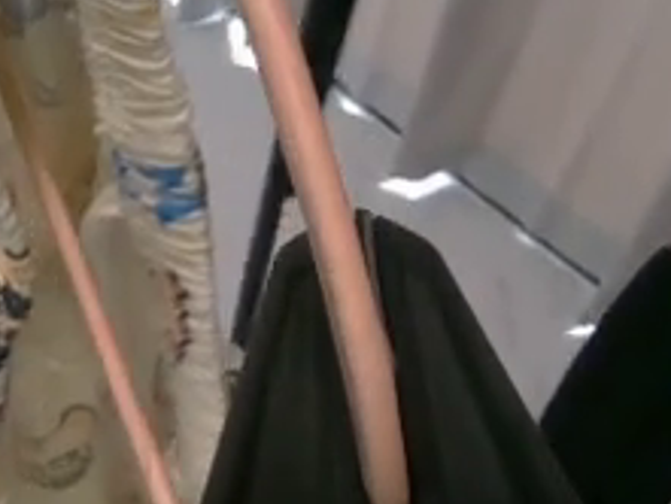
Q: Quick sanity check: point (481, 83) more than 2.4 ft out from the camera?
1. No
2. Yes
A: 2
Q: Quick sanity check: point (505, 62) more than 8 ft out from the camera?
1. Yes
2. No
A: 2
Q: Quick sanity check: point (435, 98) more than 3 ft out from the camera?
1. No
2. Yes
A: 2
